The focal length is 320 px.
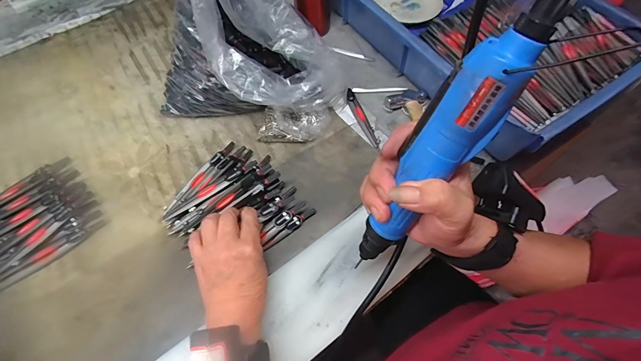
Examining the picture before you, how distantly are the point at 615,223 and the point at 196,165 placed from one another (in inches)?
56.28

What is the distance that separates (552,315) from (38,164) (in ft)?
1.998

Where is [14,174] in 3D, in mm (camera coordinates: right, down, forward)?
(-417, -8, 435)

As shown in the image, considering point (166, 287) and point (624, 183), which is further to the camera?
point (624, 183)

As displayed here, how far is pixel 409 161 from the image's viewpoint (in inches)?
8.77

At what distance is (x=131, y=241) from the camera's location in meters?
0.391

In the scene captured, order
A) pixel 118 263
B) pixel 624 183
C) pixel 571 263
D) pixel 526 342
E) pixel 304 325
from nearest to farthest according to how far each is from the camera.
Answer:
pixel 526 342
pixel 571 263
pixel 304 325
pixel 118 263
pixel 624 183

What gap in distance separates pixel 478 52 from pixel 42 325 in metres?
0.480

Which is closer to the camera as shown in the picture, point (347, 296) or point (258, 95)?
point (347, 296)

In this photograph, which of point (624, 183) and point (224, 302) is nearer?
point (224, 302)

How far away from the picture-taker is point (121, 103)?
1.595 feet

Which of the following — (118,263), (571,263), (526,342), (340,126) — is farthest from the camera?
(340,126)

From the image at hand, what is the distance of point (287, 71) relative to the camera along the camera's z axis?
44.5cm

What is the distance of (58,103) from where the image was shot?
0.491 meters

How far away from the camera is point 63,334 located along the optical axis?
34.2cm

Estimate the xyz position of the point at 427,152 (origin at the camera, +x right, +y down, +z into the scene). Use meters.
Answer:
(0.070, -0.018, 0.208)

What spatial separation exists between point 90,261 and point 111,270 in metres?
0.030

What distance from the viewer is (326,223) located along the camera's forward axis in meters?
0.399

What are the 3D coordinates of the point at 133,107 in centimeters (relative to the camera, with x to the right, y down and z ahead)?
(-28.3, -11.1, 48.3)

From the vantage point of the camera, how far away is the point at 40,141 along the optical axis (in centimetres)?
46.1

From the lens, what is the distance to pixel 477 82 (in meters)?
0.171

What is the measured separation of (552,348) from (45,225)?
20.30 inches

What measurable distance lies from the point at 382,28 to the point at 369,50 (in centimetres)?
6.9
